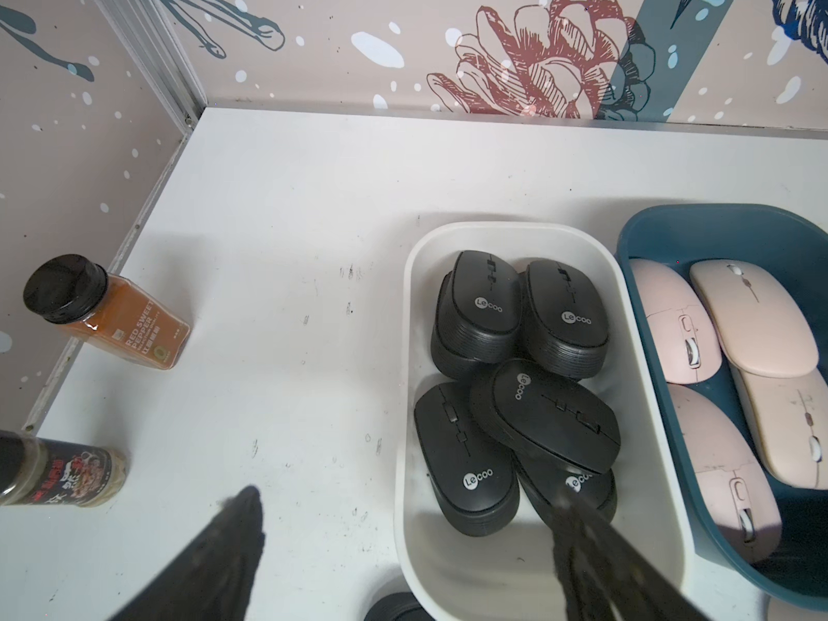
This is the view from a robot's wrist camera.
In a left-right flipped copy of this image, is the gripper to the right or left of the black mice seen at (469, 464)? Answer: right
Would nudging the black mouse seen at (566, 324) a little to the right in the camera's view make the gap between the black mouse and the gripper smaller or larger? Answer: larger
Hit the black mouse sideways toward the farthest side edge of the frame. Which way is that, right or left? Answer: left
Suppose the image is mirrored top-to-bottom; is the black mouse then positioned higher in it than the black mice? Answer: no
